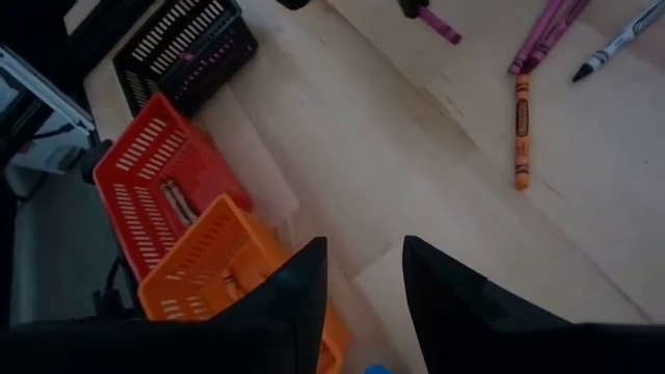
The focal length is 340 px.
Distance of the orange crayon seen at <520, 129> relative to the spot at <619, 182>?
6.6 centimetres
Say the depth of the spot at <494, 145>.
24.5 centimetres
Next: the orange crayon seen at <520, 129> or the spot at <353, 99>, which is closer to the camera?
The orange crayon seen at <520, 129>
